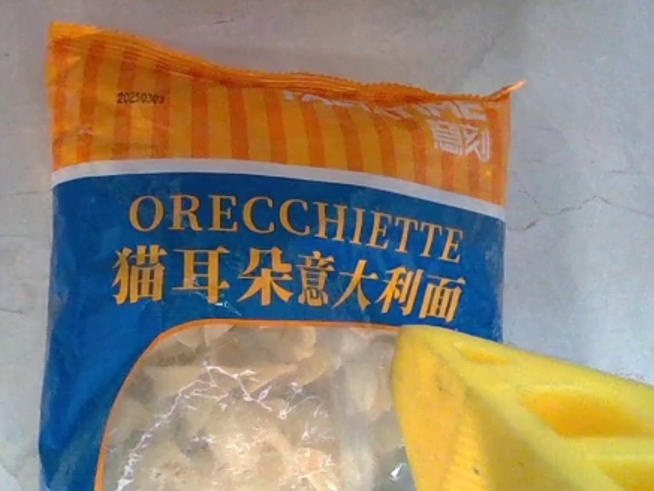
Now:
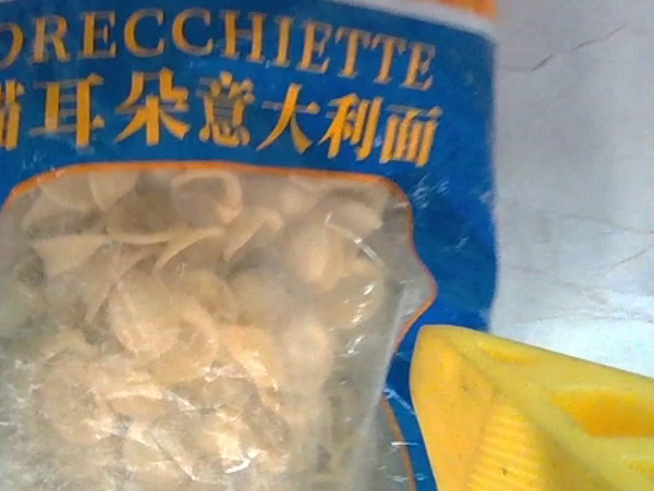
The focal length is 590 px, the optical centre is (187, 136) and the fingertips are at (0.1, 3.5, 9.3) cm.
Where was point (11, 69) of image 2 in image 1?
[154, 234]
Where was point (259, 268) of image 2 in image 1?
[323, 399]
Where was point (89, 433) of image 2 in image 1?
out of view
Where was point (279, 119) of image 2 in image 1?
[349, 283]
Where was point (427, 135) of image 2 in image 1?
[454, 298]
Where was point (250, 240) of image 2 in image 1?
[319, 376]
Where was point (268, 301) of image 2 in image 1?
[329, 427]
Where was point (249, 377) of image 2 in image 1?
[313, 490]
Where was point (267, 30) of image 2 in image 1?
[347, 216]
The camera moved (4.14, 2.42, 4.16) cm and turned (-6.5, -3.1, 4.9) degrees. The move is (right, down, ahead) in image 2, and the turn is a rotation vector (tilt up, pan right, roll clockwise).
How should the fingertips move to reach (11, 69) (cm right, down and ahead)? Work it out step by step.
Match in image 1: (154, 234)
Lens distortion: small
Corrected for the turn = (154, 234) rotated by (6.5, 3.1, -4.9) degrees = (192, 167)
Parallax in x = 192 − 11 = 181 px
Pixels from centre = 192 − 187 = 5 px
Depth = (focal length × move right − pixels from centre × move ahead) / parallax = (590 × 4.14 − 5 × 4.16) / 181 = (2442.6 − 20.8) / 181 = 2421.8 / 181 = 13.4 cm
Right of the camera = (x − centre x) × depth / focal length = (11 − 187) × 13.4 / 590 = -4.0 cm
Down from the camera = (y − centre y) × depth / focal length = (69 − 136) × 13.4 / 590 = -1.5 cm
Offset = (right, down, depth) − fingertips = (-4.0, -1.5, 13.4) − (0.1, 3.5, 9.3) = (-4.1, -5.0, 4.1) cm
Between the fingers? no
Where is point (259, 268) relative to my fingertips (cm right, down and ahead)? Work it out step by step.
Match in image 1: (323, 399)
Lens distortion: small
Corrected for the turn = (323, 399) rotated by (6.5, 3.1, -4.9) degrees = (369, 312)
Parallax in x = 369 − 259 = 110 px
Pixels from centre = 369 − 187 = 182 px
Depth = (focal length × move right − pixels from centre × move ahead) / parallax = (590 × 4.14 − 182 × 4.16) / 110 = (2442.6 − 757.12) / 110 = 1685.48 / 110 = 15.3 cm
Right of the camera = (x − centre x) × depth / focal length = (259 − 187) × 15.3 / 590 = 1.9 cm
Down from the camera = (y − centre y) × depth / focal length = (268 − 136) × 15.3 / 590 = 3.4 cm
Offset = (right, down, depth) − fingertips = (1.9, 3.4, 15.3) − (0.1, 3.5, 9.3) = (1.8, -0.1, 6.0) cm
Between the fingers? no
